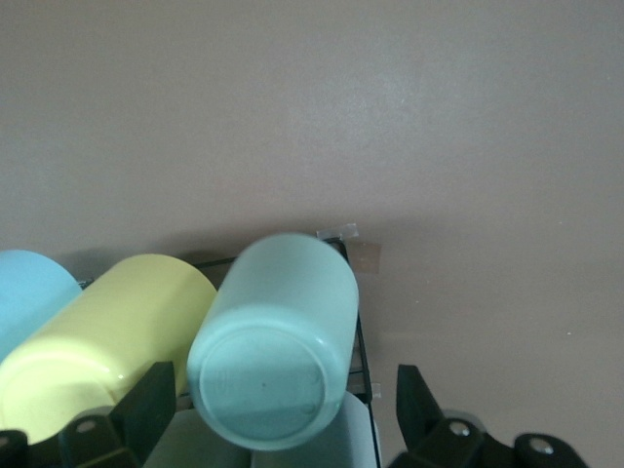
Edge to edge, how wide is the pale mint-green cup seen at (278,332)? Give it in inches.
It's about 2.4 inches across.
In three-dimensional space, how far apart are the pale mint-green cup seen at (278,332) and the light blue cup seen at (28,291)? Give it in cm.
roughly 13.6 centimeters
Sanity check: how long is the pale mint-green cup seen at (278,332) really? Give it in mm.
I'd guess 103 millimeters.
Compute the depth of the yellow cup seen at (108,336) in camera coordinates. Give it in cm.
14.5 centimeters from the camera.
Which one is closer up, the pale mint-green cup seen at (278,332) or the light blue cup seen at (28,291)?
Should be the pale mint-green cup.
